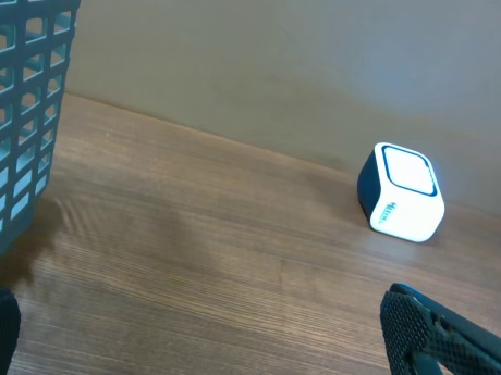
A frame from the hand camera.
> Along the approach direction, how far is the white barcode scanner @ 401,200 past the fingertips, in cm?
32.7cm
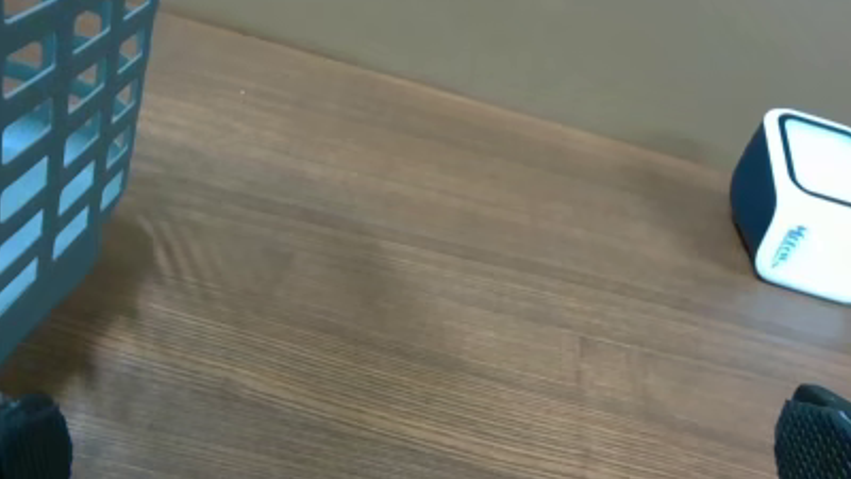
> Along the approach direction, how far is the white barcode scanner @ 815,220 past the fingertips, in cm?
32.8cm
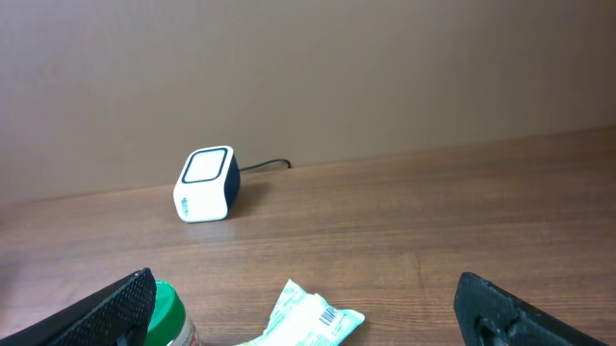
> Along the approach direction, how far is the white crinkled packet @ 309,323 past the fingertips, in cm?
11.7cm
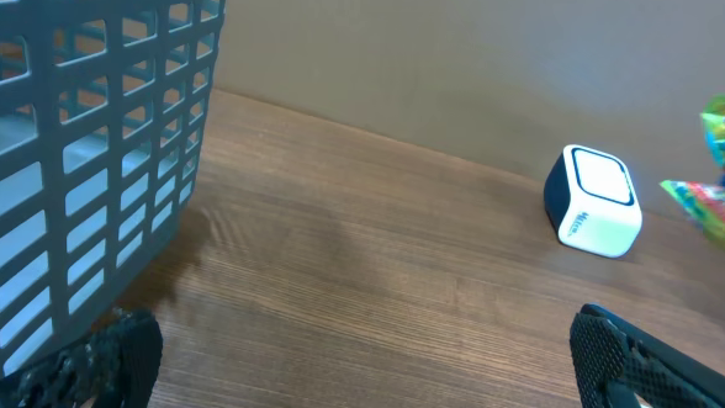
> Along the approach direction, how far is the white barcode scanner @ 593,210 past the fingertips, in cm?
32.8cm
